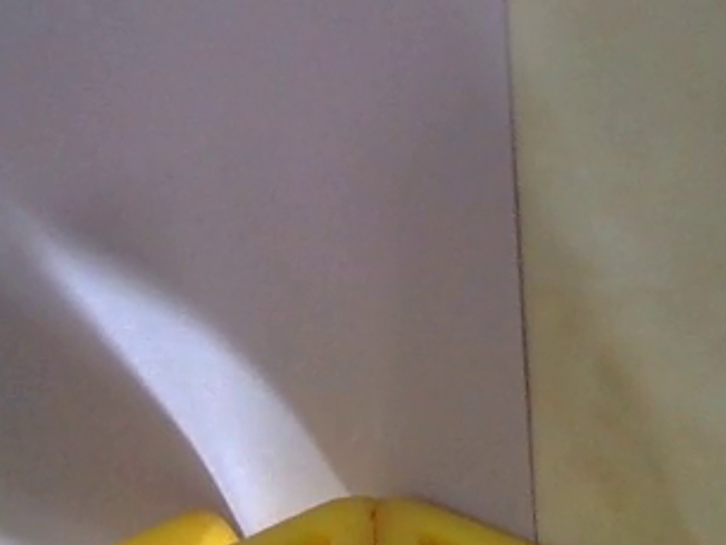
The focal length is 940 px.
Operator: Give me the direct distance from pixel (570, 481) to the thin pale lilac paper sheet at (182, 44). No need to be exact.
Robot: The distance is about 5 cm.
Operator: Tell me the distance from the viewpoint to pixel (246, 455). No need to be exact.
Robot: It's 11 cm away.
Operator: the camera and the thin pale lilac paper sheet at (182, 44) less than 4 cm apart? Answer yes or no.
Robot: No.
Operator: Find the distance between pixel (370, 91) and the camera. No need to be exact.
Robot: Its depth is about 8 cm.
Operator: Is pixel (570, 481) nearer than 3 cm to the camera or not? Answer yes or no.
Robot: No.
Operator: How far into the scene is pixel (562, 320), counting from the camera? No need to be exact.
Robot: Looks like 7 cm.
